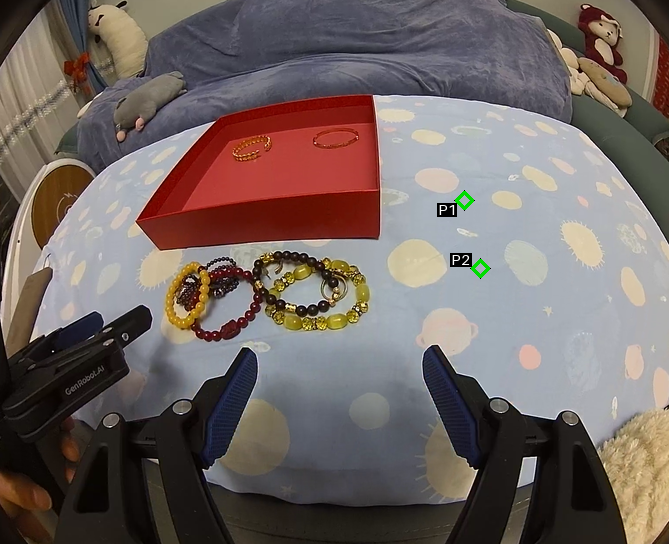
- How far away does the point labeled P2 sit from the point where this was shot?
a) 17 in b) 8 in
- b
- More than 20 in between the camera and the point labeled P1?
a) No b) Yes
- a
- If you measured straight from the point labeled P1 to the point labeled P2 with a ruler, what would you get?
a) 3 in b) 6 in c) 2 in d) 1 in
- a
